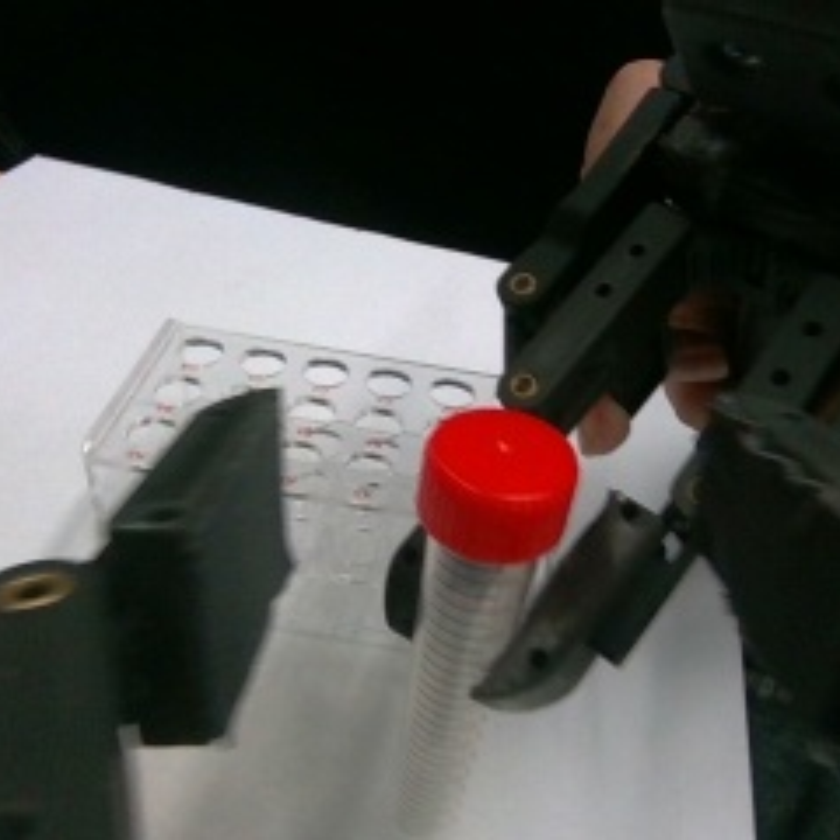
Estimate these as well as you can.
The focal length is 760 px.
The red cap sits 9.5 cm from the camera.
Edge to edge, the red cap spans 2.0 cm.
